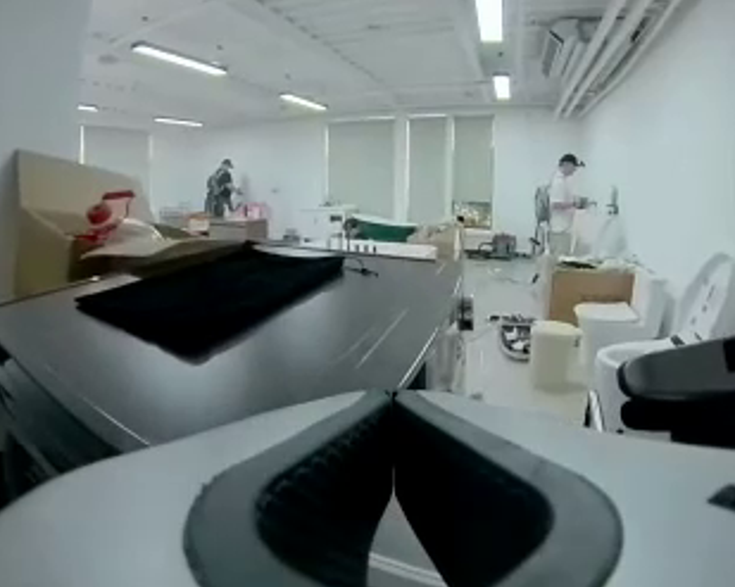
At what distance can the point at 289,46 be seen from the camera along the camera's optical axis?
3.33m

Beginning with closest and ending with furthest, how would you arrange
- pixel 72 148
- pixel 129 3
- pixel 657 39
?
1. pixel 72 148
2. pixel 657 39
3. pixel 129 3

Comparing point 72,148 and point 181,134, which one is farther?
point 181,134

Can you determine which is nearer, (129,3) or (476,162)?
(129,3)

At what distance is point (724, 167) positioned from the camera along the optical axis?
52.91 inches

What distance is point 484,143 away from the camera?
4376mm

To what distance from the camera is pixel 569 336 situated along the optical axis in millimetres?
2161

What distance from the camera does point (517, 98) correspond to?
403.3 cm

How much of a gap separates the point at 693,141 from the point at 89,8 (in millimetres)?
3298

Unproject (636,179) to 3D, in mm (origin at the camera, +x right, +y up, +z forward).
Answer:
(2525, 979, 2731)

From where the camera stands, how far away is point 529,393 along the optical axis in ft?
7.39

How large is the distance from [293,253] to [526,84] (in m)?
4.61

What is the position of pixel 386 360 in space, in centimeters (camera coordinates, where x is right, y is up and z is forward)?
(1.7, -6.0, 32.7)

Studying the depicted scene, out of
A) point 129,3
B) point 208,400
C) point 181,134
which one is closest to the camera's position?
point 208,400

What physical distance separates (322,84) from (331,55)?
0.74m

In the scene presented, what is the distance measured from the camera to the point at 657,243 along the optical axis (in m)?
2.32

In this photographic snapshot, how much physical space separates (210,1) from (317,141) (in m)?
2.65

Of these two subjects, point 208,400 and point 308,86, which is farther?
point 308,86

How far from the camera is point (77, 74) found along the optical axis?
3.343ft

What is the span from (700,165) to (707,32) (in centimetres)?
82.4

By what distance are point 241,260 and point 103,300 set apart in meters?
0.28

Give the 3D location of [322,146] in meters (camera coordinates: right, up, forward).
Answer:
(-0.650, 2.018, 4.661)

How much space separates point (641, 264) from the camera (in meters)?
2.64
